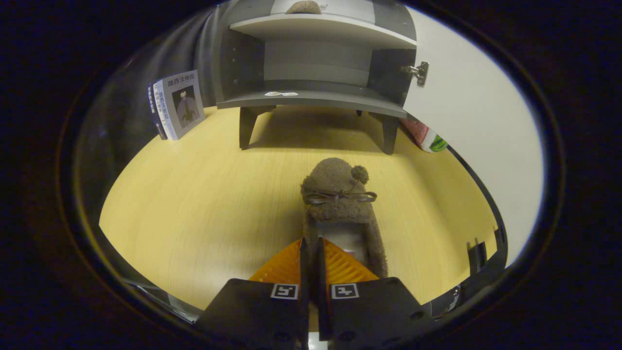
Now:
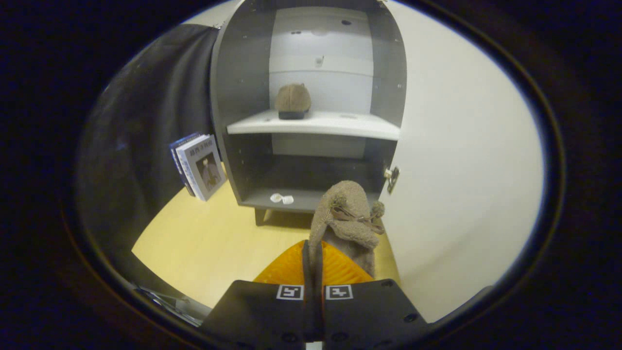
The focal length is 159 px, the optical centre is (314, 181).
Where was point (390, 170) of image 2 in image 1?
[415, 67]
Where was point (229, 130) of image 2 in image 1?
[231, 26]
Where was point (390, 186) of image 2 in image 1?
[421, 80]
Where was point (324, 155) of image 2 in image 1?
[323, 78]
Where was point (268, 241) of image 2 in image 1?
[255, 166]
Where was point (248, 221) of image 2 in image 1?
[229, 147]
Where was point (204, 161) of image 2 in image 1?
[182, 93]
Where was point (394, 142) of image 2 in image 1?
[411, 49]
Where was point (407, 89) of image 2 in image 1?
out of view
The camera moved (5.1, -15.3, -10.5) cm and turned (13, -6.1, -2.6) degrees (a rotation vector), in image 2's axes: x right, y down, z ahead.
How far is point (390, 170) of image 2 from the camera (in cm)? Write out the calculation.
In image 1: (415, 67)
Lens distortion: too large to triangulate
Estimated depth ≈ 29.6 cm
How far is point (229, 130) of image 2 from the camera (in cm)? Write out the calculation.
In image 1: (231, 26)
Lens distortion: too large to triangulate
Estimated depth ≈ 25.6 cm
